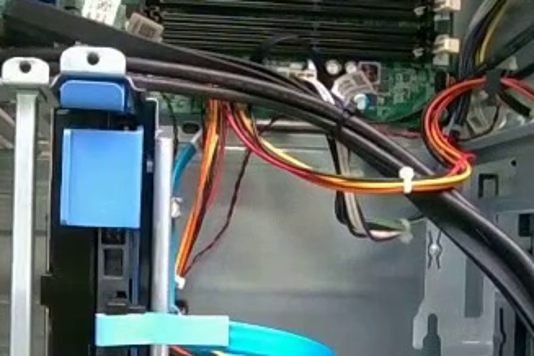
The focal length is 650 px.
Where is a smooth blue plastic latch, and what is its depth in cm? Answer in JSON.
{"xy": [100, 198], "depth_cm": 17.3}
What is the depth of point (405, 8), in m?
0.32
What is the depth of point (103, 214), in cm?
17.3
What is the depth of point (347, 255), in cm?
34.0
